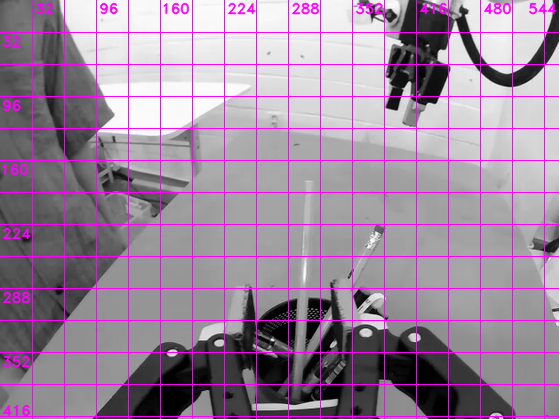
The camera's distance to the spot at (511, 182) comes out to 1.351 metres.
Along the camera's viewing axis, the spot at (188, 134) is 0.960 metres out.
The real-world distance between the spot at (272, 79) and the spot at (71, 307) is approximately 1.346 metres.
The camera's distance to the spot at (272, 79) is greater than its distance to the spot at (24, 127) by 1.136 metres.
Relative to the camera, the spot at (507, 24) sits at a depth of 0.968 metres.
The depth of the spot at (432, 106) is 1.297 metres.
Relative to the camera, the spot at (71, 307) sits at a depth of 0.405 metres.
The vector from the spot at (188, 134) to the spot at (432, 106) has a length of 1.087 metres.
